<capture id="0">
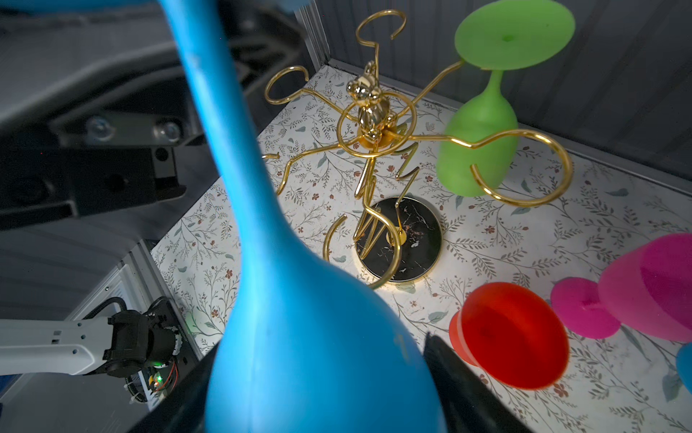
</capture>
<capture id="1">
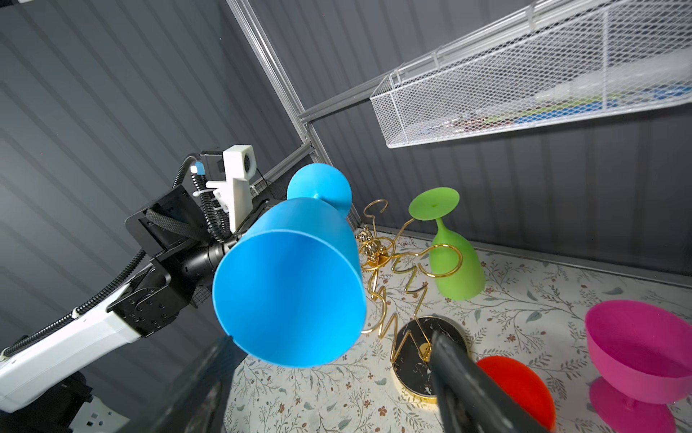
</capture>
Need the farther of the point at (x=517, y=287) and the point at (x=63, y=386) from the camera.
point at (x=517, y=287)
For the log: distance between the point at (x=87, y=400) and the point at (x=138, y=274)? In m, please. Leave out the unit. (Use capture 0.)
0.251
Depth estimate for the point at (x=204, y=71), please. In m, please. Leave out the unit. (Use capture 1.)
0.701
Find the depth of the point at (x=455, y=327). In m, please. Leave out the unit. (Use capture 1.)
0.525
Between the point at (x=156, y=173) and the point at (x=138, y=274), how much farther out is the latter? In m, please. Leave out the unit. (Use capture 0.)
0.508
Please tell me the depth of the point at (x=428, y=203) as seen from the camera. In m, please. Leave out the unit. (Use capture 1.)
0.385
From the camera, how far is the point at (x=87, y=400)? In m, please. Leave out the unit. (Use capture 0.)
0.515
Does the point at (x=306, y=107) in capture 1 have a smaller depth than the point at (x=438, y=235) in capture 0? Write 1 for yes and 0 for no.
0
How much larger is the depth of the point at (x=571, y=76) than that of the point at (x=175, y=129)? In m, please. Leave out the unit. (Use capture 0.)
0.296
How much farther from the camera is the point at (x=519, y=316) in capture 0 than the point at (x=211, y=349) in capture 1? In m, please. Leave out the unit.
0.187
